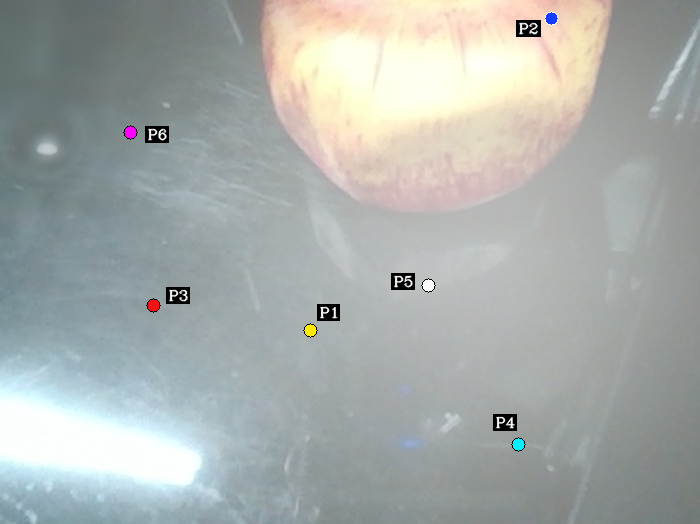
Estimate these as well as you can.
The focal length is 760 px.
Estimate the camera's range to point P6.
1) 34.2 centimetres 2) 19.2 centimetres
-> 2
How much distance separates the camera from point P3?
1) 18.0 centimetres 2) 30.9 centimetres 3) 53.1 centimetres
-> 1
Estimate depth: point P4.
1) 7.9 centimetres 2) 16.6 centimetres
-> 2
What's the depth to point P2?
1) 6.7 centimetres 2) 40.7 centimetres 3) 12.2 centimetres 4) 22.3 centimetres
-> 3
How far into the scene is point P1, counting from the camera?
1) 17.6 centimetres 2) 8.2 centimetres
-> 1
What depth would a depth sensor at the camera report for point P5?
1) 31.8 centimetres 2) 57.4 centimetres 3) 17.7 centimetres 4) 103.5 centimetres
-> 3
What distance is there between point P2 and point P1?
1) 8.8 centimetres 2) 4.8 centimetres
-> 1
